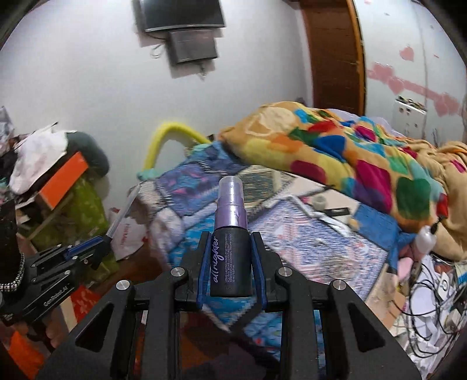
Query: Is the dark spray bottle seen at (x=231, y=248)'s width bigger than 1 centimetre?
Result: Yes.
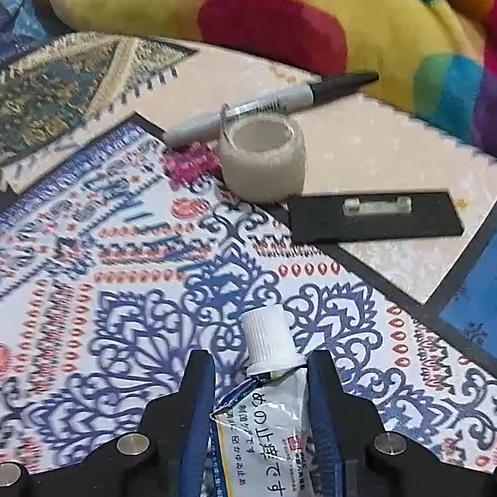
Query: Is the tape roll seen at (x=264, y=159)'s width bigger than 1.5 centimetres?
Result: Yes.
